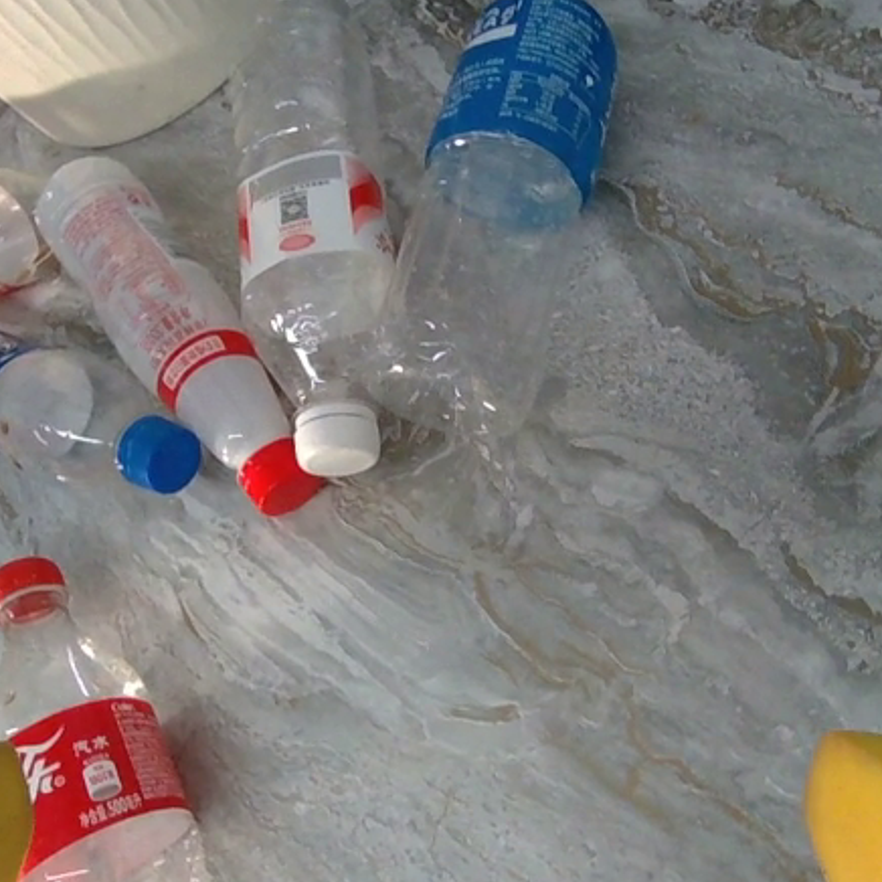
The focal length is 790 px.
[request] If you push the red cap @ (x=272, y=476) sideways from its right side, as seen from the camera, does it move toward the gripper or away from the gripper?
[reply] away from the gripper
[request] Horizontally speaking, is the blue cap @ (x=158, y=452) between the blue-labelled bottle @ (x=514, y=148) and the right edge of the image?
[reply] no
[request] If I exchange the positions of the white cap @ (x=338, y=437) and the blue cap @ (x=158, y=452), which way does the white cap @ (x=338, y=437) travel in this photo, right or left?
[reply] left
[request] If you cut out the blue-labelled bottle @ (x=514, y=148) and the white cap @ (x=338, y=437) and pasted them in a row keeping their left-to-right order, which would be leftmost, the white cap @ (x=338, y=437) or the blue-labelled bottle @ (x=514, y=148)?
[reply] the white cap
[request] To get rid of the red cap @ (x=272, y=476) with a single half-width crop, which side should I cut away, right or left?
[reply] left
[request] Printing this photo line by line beginning at the top, would the blue-labelled bottle @ (x=514, y=148) start printing earlier than the white cap @ (x=338, y=437)?
[reply] yes
